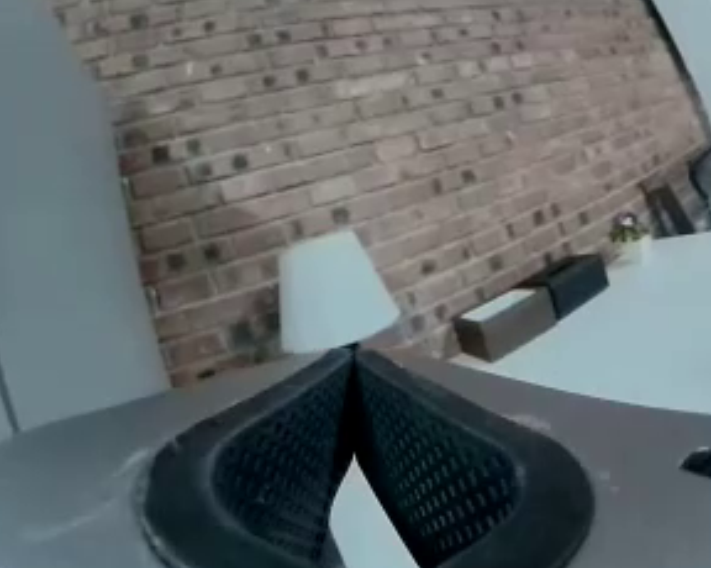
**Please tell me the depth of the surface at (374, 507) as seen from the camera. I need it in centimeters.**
49.6 cm

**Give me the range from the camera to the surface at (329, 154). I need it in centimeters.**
79.6 cm

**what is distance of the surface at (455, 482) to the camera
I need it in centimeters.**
8.1 cm

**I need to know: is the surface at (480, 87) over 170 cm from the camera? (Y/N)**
N

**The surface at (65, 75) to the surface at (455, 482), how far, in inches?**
22.6 in

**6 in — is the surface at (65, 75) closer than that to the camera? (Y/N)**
N

